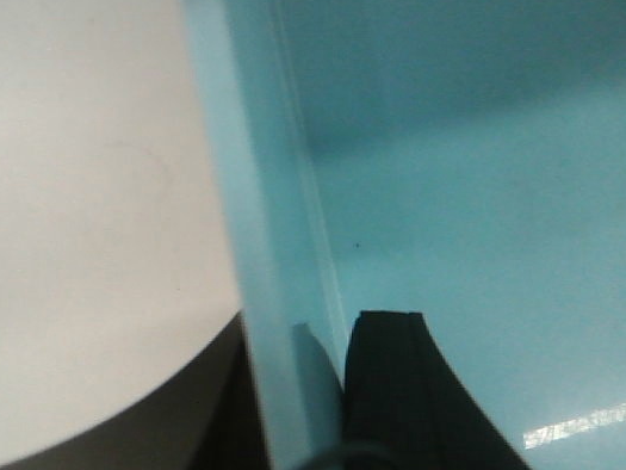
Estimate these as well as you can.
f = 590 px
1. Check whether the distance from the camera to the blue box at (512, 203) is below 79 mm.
no
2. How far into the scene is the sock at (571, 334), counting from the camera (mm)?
No sock in view, so I can't say.
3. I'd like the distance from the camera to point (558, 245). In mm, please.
From the lens, point (558, 245) is about 179 mm away.
